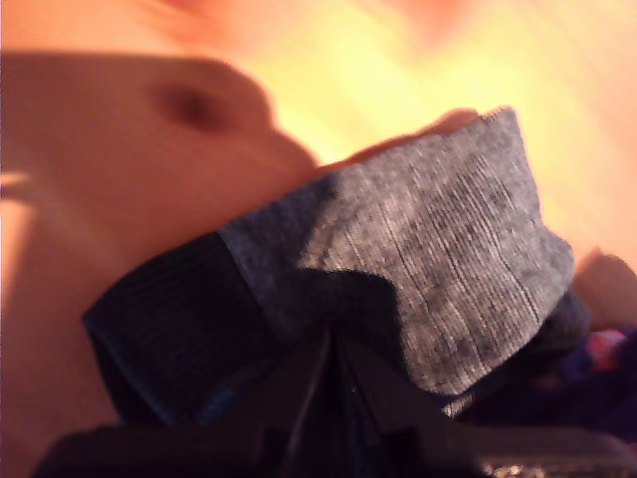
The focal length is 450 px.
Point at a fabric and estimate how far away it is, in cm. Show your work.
Pixel: (419, 248)
Opposite edges: (117, 406), (547, 230)
Size in pixels = sqrt((547 - 117)**2 + (406 - 230)**2) = 465 px
Physical size ~ 12.4 cm
Depth = focal length * physical size / size in pixels = 450 * 12.4 / 465 = 12.0 cm
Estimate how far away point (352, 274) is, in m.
0.12
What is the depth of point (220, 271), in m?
0.12
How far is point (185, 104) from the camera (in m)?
0.12
